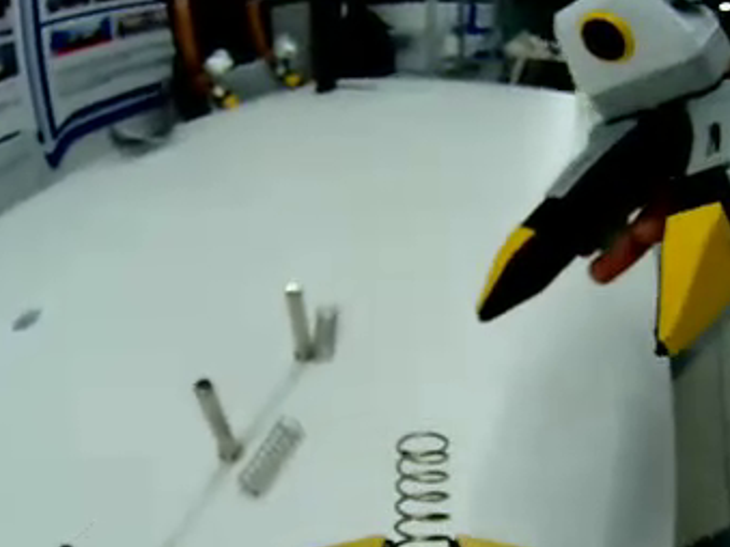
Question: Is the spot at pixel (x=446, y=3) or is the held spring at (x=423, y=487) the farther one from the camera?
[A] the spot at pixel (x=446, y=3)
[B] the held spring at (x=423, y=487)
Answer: [A]

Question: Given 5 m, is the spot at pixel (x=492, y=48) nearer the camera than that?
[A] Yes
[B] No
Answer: [A]

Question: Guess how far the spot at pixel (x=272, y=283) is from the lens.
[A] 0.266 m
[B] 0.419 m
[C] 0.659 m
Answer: [B]

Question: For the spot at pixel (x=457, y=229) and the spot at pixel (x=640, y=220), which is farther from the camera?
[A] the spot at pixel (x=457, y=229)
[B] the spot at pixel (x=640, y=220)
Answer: [A]

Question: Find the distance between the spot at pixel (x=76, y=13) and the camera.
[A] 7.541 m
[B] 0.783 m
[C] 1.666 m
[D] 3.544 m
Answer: [C]

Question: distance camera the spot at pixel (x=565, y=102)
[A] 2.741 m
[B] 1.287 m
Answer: [B]

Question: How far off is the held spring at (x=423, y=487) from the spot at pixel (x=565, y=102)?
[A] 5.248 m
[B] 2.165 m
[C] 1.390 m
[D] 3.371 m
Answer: [C]

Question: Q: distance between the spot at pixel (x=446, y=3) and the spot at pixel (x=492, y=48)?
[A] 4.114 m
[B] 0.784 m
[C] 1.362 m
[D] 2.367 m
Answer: [B]

